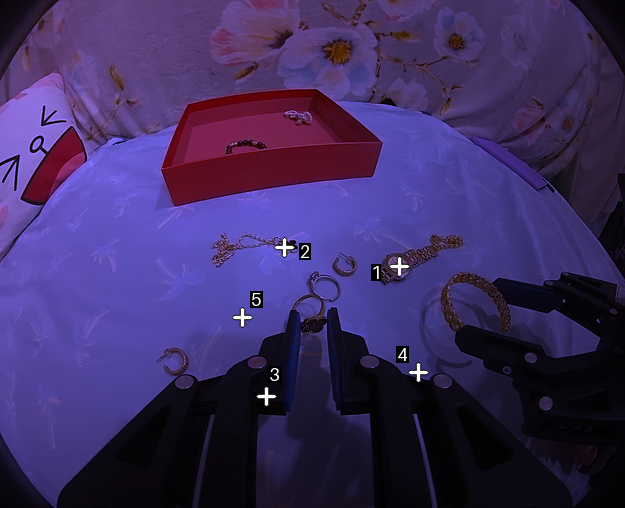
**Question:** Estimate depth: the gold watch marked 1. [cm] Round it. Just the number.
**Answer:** 17

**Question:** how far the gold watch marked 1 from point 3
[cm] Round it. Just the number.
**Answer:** 14

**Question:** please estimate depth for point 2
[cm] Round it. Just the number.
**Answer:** 19

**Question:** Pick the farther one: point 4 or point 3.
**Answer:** point 4

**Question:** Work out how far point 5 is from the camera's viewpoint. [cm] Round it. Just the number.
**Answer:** 15

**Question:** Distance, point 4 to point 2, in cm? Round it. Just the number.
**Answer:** 13

